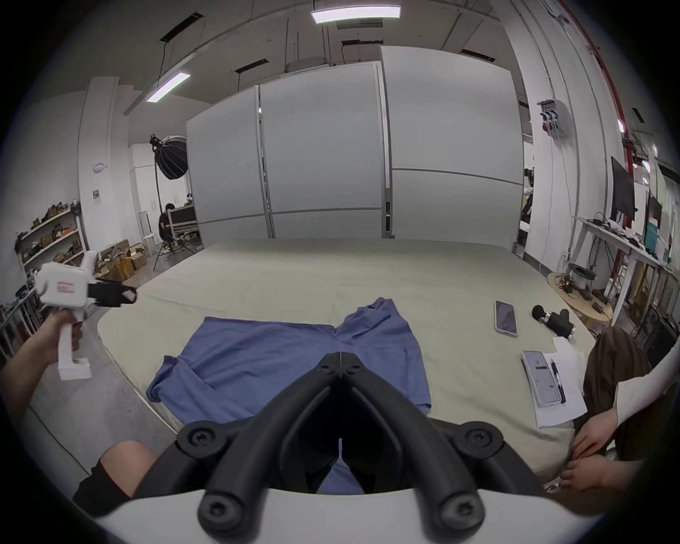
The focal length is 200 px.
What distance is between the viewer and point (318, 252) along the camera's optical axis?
3.291 ft

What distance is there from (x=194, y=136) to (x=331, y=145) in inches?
59.47

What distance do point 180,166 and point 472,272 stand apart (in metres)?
4.089

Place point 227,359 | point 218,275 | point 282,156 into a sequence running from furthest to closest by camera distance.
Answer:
point 282,156 > point 218,275 > point 227,359

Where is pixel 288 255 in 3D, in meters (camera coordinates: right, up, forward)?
(-0.256, 0.086, 0.993)

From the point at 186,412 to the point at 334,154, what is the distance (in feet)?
5.404

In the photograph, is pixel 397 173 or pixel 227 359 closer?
pixel 227 359

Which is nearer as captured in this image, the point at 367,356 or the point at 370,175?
the point at 367,356

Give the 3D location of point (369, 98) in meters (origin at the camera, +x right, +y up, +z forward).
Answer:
(0.220, 1.296, 1.125)

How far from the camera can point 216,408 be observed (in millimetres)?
294

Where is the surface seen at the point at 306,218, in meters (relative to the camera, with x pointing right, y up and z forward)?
(-0.278, 0.452, 1.636)

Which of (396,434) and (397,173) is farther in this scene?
(397,173)

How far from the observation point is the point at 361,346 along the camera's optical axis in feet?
1.461

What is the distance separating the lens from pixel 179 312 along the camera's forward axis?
1.881 feet

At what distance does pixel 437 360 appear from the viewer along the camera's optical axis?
385mm

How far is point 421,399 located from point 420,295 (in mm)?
361

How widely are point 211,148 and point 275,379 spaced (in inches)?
83.20

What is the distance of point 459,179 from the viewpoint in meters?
1.253

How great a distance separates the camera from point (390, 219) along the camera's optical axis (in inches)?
59.07

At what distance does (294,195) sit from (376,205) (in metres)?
0.670

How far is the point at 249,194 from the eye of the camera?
1.613 metres

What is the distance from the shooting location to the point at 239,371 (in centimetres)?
38.1

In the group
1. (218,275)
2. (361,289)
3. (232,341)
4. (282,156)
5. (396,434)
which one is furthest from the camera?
(282,156)
